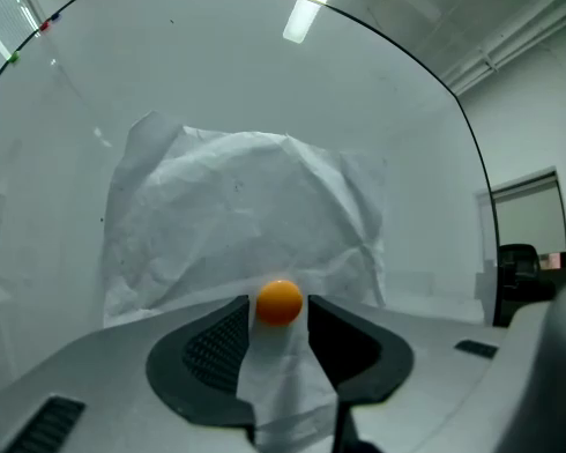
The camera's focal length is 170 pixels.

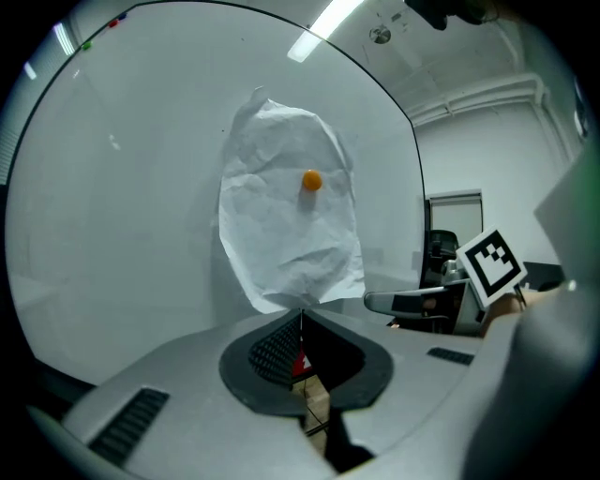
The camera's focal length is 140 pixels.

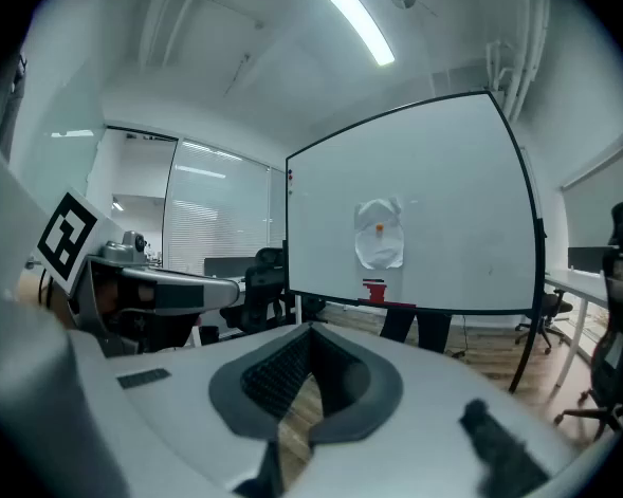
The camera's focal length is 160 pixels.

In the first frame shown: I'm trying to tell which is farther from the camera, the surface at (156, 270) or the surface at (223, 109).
the surface at (223, 109)
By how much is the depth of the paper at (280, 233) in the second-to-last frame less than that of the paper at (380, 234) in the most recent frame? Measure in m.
0.467 m
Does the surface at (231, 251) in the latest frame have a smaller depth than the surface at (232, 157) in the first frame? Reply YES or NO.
NO
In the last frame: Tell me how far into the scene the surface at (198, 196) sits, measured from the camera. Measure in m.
1.539 m
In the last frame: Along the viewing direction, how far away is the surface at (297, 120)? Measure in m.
2.540 m
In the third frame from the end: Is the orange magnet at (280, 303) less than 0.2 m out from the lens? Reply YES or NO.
YES
